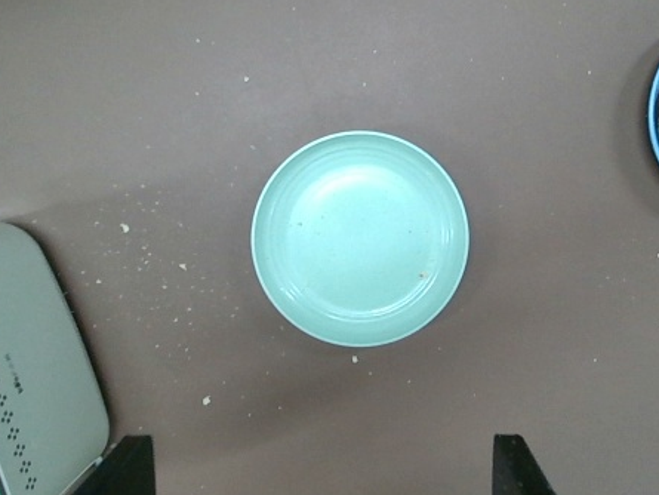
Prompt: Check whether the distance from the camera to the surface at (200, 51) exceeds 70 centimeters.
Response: no

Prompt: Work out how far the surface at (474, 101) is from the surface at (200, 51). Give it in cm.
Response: Straight line: 25.8 centimeters.

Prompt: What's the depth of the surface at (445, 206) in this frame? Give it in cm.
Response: Roughly 52.6 centimeters from the viewpoint.

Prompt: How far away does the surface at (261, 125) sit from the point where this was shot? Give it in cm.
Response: 53.8 centimeters or so.

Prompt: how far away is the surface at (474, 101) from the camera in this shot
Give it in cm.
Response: The camera is 52.7 centimeters from the surface at (474, 101).

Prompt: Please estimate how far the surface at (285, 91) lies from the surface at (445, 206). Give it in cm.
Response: My estimate is 18.3 centimeters.

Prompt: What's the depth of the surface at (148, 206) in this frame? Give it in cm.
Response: Estimated at 55.2 centimeters.

